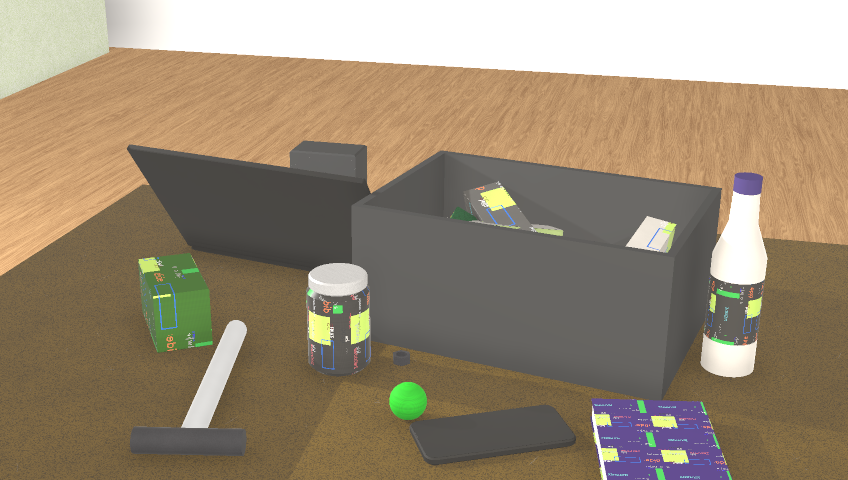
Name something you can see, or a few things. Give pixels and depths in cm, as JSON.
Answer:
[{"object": "bottle", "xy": [736, 285], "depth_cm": 124.1}, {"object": "phone", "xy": [491, 434], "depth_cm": 114.0}]

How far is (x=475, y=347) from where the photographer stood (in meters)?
1.301

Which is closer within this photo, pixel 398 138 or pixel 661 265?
pixel 661 265

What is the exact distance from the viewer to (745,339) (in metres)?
1.264

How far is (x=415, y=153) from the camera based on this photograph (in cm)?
440.9

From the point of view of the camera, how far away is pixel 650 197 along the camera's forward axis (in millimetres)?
1417

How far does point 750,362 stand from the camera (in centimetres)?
128.1

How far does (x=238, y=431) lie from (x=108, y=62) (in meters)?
5.227

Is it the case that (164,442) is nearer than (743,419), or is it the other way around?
(164,442)

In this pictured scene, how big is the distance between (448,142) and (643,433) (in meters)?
3.498

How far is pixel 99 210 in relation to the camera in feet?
12.275

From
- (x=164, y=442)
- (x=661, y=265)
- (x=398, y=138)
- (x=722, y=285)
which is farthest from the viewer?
(x=398, y=138)

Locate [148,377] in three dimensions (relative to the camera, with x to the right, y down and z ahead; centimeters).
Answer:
(-31.2, 15.6, 126.7)

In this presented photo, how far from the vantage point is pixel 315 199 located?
55.52 inches

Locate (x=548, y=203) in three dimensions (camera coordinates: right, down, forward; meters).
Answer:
(0.164, -0.048, 1.479)

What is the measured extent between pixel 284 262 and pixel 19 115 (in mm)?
3736

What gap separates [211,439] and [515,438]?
303 mm

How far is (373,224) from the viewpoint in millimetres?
1306
